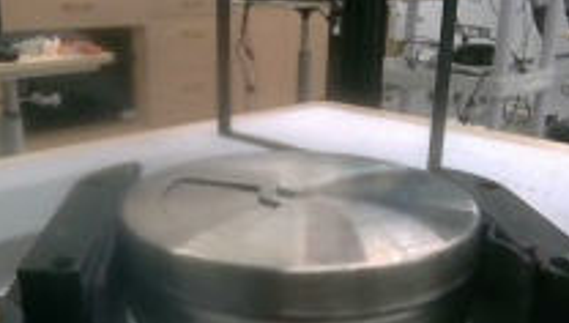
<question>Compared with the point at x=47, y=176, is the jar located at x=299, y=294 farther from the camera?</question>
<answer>No</answer>
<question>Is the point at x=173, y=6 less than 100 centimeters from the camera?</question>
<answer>No</answer>
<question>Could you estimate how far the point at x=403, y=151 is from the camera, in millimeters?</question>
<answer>About 495 millimeters</answer>
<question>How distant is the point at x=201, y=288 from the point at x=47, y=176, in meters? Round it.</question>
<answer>About 0.36 meters</answer>
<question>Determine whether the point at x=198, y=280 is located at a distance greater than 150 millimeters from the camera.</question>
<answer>No</answer>
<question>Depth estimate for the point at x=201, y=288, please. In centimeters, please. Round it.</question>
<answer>About 7 centimeters</answer>
